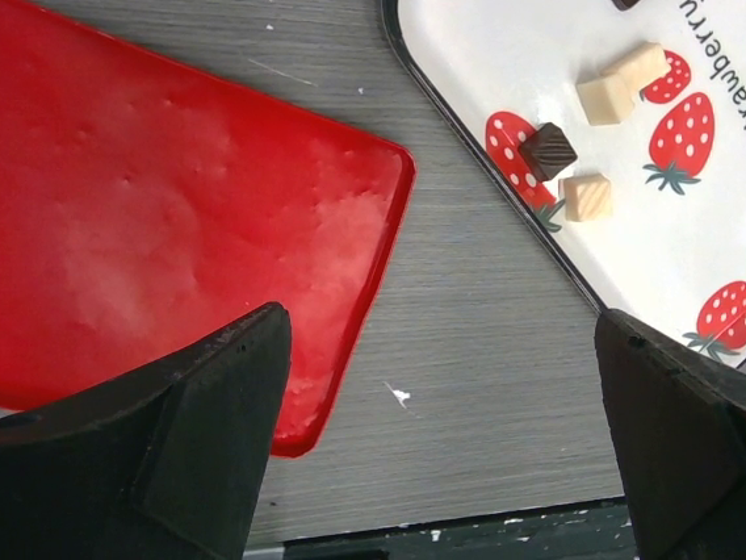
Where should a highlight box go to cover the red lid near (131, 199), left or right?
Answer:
Left.
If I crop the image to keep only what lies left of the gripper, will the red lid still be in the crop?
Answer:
Yes.
